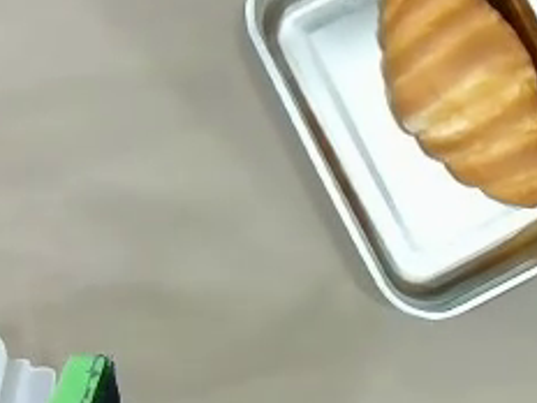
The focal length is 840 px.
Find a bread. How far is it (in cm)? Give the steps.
Pixel: (457, 66)
Edges: (409, 130), (515, 31)
Size in the image = √((515 − 409)² + (130 − 31)²) = 145 px
Real size ≈ 7.0 cm
Distance from the camera = focal length × real size / size in the image = 840 × 7.0 / 145 = 40.6 cm
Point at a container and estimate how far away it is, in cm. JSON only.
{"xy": [443, 246], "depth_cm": 42.6}
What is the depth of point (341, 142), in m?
0.430
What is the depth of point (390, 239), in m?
0.426
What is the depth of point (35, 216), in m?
0.431
